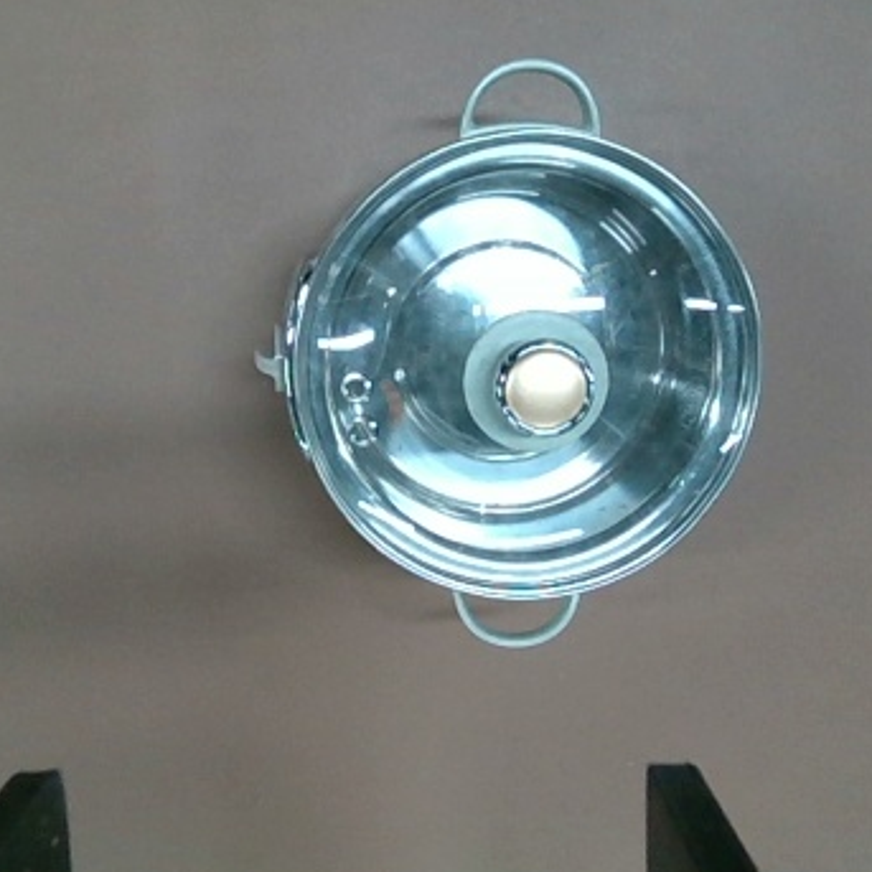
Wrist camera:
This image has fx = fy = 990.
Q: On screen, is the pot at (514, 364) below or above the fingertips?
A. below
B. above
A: B
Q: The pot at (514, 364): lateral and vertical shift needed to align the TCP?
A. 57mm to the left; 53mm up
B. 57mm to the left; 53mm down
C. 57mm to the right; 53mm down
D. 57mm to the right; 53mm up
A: D
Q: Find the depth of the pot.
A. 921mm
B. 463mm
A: B
